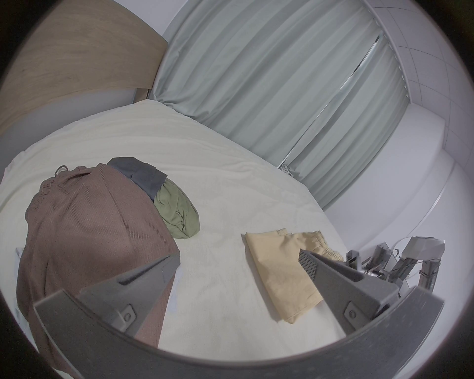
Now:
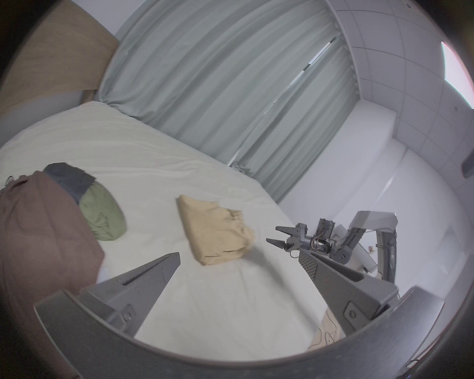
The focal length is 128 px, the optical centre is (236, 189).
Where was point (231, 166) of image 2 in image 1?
[280, 169]
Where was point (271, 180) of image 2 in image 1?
[320, 186]
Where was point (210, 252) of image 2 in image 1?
[276, 257]
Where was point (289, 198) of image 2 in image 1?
[335, 206]
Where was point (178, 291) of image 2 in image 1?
[245, 293]
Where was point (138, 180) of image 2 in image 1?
[205, 179]
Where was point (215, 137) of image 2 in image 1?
[268, 139]
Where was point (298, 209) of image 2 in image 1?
[343, 219]
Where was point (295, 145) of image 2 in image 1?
[346, 150]
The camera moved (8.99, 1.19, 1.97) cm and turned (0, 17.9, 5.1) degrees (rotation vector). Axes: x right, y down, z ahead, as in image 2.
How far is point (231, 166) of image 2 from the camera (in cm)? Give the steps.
In image 1: (280, 169)
Lens distortion: small
Corrected for the turn = (280, 169) rotated by (0, -17.9, -5.1) degrees = (237, 168)
Parallax in x = 237 − 231 = 6 px, too small to triangulate
Estimated depth ≈ 149.3 cm
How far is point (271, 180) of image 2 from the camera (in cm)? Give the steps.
In image 1: (320, 186)
Lens distortion: too large to triangulate
Estimated depth ≈ 187.9 cm
